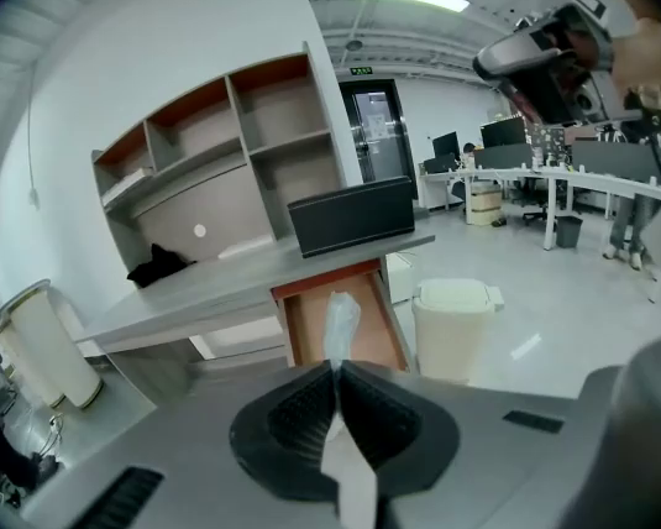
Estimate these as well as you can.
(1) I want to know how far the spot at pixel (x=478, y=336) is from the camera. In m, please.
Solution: 0.511 m
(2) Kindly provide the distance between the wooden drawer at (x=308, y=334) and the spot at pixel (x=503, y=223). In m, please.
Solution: 2.963 m
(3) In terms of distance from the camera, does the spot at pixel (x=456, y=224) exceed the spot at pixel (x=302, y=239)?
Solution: yep
